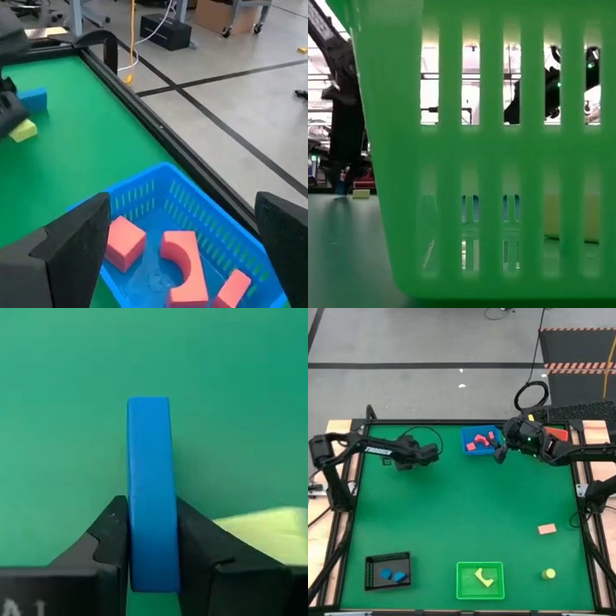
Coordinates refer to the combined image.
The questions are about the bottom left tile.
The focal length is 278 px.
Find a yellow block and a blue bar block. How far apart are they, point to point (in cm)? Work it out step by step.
Yellow block: pixel (272, 535), depth ≈ 8.5 cm
Blue bar block: pixel (149, 454), depth ≈ 8.4 cm
Offset across the image ≈ 4.6 cm
Depth offset = 8.5 - 8.4 = 0.1 cm
Distance = √(offset across the image² + depth offset²) = √(4.6² + 0.1²) = 4.6 cm
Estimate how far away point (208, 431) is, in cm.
11.3
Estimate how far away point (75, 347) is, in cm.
13.5
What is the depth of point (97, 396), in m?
0.127
